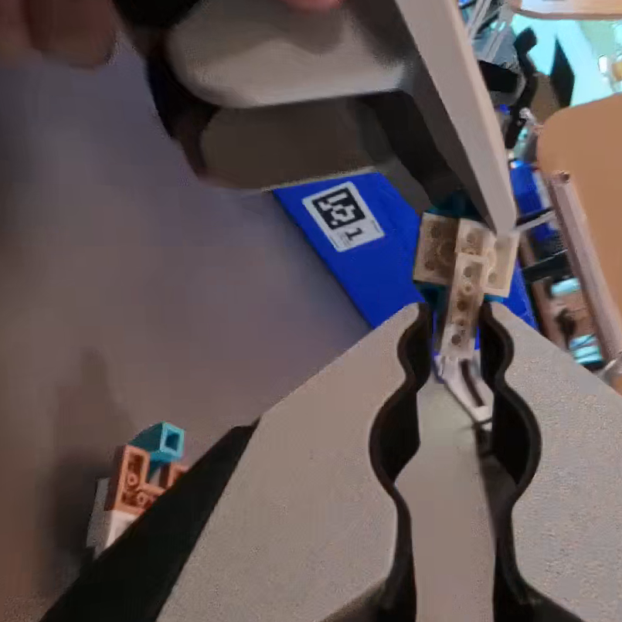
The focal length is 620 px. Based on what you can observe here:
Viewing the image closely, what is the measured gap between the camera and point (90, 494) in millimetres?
171

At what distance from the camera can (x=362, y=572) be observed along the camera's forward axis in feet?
0.23

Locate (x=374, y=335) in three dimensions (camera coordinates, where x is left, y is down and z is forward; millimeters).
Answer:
(-13, 5, 119)

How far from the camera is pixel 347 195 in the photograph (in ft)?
1.12

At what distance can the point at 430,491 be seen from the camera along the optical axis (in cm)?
41.4

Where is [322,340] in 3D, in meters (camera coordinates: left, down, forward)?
(-0.009, 0.017, 0.339)

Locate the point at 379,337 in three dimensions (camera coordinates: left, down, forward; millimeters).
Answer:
(-14, 5, 119)

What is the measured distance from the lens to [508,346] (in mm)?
110

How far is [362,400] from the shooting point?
0.10 metres

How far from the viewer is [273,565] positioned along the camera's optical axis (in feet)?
0.24

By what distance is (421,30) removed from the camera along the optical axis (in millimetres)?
132

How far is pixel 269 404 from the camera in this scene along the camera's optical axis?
265mm
